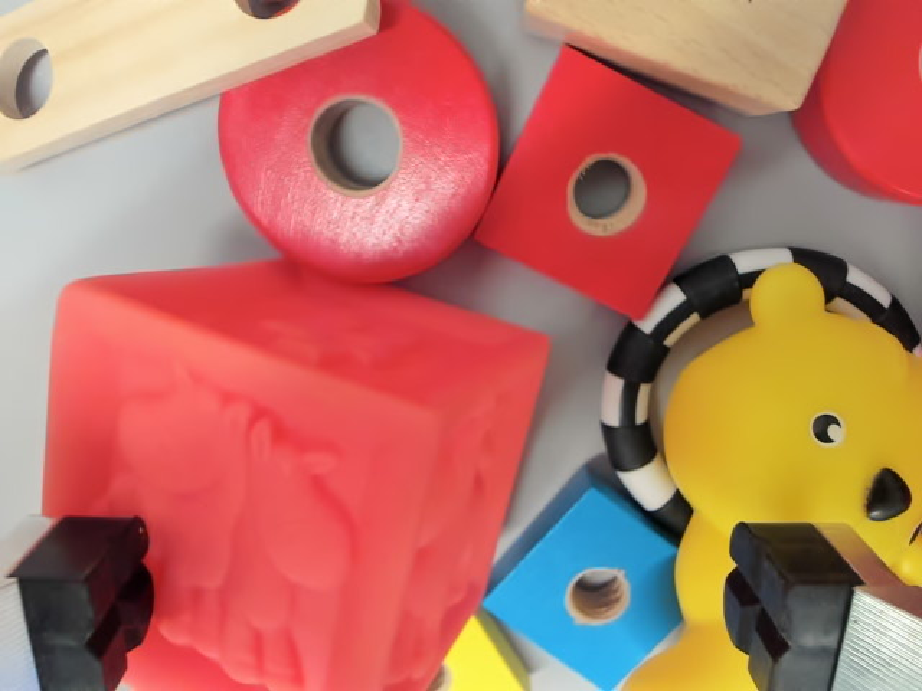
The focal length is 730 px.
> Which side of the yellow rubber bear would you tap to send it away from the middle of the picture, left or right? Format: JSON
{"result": "left"}
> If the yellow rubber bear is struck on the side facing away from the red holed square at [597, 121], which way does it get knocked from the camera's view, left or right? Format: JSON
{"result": "left"}
